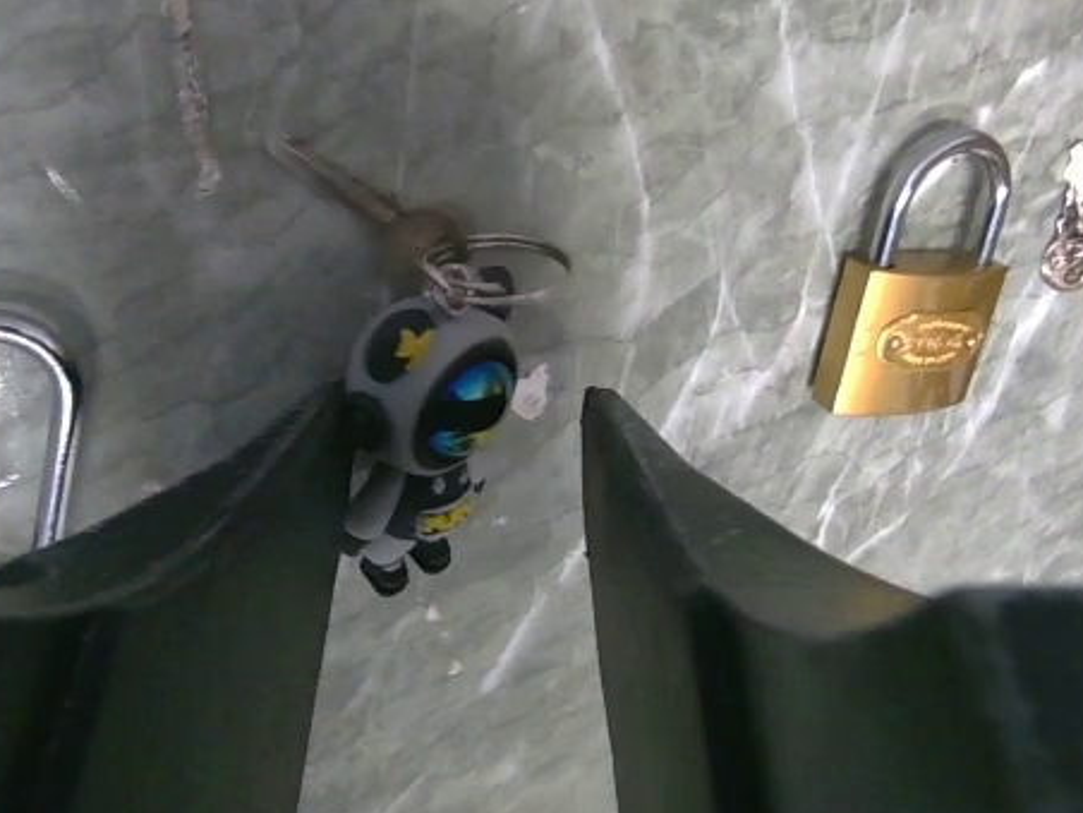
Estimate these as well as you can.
<question>I need the actual distance from the small astronaut charm at (422, 442) to the key at (358, 195), not the on-screen one.</question>
<answer>The estimated distance from the key to the small astronaut charm is 1.5 in.</answer>
<question>Which object has the greater depth, the small shut padlock or the small astronaut charm?</question>
<answer>Looking at the small shut padlock and the small astronaut charm, the one further back is the small shut padlock.</answer>
<question>Can you estimate how long the small shut padlock is?</question>
<answer>Based on the photo, the length of the small shut padlock is estimated at 2.3 in.</answer>
<question>Compute the depth of the key in camera coordinates.</question>
<answer>From the viewpoint of this photo, the key is 5.5 in away.</answer>
